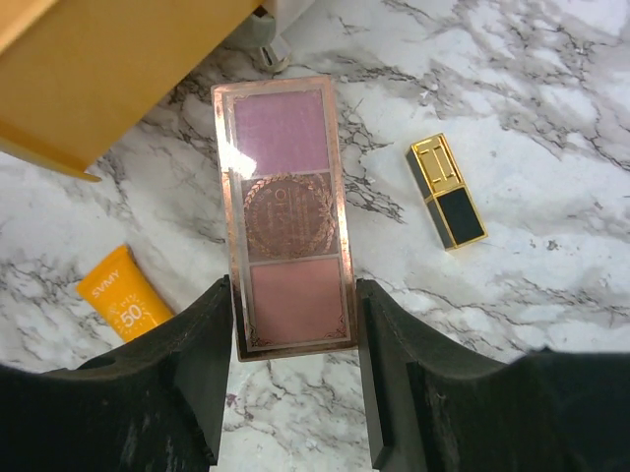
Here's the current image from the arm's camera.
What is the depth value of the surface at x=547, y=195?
27 cm
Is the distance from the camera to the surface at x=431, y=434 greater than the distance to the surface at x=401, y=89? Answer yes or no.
no
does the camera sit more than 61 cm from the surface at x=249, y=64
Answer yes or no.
no
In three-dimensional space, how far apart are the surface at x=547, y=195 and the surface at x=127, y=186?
30 cm
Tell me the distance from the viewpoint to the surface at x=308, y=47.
29 cm
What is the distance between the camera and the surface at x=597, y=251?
26 cm
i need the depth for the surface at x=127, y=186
28 cm
